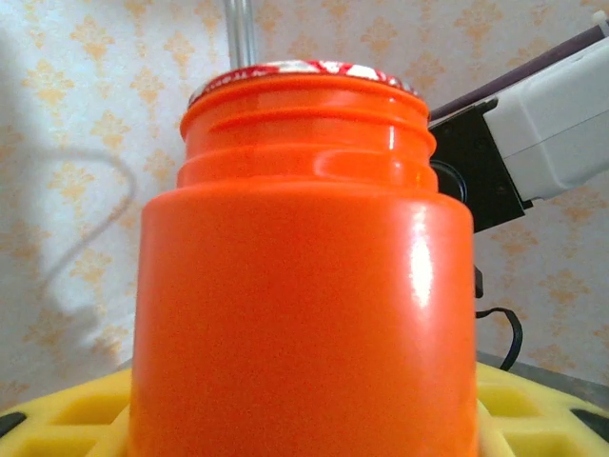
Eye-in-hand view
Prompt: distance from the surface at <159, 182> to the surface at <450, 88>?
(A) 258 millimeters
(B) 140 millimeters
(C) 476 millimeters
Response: C

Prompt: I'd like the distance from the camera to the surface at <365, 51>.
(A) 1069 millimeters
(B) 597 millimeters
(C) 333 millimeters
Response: B

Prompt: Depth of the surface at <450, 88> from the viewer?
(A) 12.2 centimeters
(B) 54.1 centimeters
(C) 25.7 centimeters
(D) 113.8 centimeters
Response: B

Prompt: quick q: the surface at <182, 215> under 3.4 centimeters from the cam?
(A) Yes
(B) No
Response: B

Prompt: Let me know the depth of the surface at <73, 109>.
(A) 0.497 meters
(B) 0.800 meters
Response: A

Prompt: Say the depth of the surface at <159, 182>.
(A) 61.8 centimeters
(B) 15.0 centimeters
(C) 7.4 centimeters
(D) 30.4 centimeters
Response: A

